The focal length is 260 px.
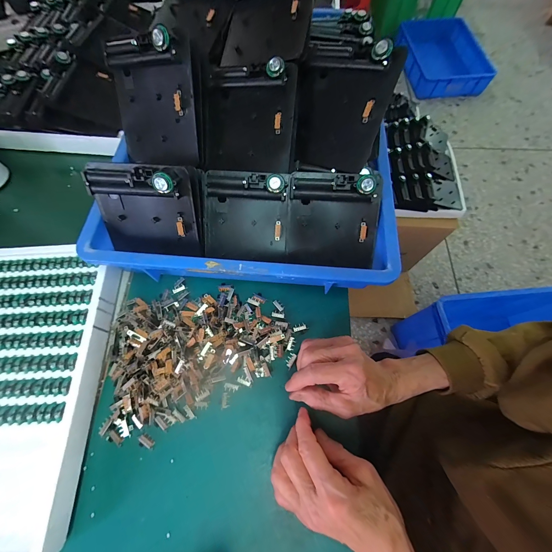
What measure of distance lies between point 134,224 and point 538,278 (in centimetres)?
163.1

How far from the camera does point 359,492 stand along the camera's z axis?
0.22m

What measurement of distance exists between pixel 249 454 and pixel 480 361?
0.905 ft

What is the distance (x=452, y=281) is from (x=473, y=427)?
1.06 m

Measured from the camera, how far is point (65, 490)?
24.6 cm

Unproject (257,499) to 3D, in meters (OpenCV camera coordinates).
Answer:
(-0.019, 0.227, 0.263)

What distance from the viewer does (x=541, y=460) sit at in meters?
0.20

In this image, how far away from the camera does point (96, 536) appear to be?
0.25m

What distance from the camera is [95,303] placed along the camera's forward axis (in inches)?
12.12

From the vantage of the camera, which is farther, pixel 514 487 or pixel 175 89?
pixel 175 89

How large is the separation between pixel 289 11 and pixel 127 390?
480mm

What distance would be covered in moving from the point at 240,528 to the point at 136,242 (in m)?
0.33

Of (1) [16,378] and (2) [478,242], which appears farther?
(2) [478,242]

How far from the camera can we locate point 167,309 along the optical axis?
0.33 metres

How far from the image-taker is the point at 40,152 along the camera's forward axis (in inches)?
17.75

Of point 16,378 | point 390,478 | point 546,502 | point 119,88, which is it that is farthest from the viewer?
point 390,478

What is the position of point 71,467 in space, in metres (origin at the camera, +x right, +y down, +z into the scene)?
(-0.202, 0.188, 0.255)

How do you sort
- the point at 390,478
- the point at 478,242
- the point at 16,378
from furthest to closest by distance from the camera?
the point at 478,242
the point at 390,478
the point at 16,378

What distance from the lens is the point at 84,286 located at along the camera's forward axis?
12.83 inches

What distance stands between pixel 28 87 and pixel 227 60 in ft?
1.17

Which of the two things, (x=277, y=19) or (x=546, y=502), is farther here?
(x=277, y=19)

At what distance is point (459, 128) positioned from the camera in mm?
1626

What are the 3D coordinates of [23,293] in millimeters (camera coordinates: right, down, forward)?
(-317, 22, 325)
